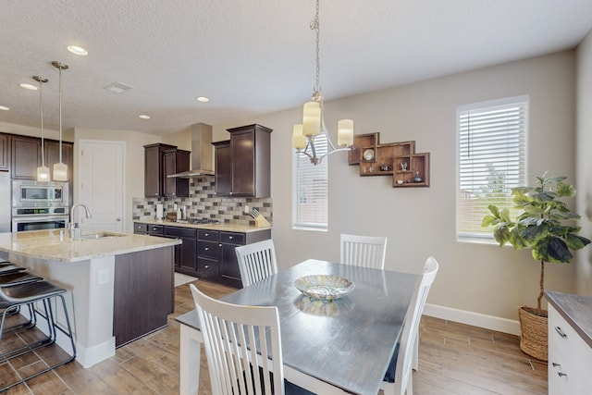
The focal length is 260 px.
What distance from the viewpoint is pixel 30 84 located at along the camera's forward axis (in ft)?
9.96

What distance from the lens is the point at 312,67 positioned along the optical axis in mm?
2664

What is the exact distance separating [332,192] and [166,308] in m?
2.38

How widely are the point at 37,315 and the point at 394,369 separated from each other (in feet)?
11.1

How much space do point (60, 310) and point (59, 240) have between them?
2.35 feet

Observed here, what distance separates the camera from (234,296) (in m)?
1.56

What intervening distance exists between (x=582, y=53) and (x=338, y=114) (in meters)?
2.28

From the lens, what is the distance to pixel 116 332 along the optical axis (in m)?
2.24

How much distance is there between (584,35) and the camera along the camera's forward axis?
6.95 ft

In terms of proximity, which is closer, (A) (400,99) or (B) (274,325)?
(B) (274,325)

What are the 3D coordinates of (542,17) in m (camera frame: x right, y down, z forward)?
(1.82, -1.33, 1.92)

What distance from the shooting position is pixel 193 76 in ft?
9.42

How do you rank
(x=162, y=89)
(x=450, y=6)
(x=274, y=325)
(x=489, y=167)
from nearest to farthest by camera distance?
(x=274, y=325)
(x=450, y=6)
(x=489, y=167)
(x=162, y=89)

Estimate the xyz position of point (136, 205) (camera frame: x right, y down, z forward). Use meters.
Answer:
(-3.30, 0.17, 5.36)

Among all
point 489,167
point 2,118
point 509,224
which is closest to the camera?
point 509,224

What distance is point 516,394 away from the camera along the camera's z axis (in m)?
1.77

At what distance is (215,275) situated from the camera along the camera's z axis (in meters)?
4.05

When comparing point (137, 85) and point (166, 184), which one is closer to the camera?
point (137, 85)

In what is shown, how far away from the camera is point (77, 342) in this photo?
214 centimetres

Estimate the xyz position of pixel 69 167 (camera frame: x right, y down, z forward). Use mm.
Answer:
(-4277, -560, 4910)

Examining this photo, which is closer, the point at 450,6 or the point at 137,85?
the point at 450,6

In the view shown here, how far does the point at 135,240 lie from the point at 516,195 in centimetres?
356

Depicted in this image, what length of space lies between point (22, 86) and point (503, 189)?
5.51m
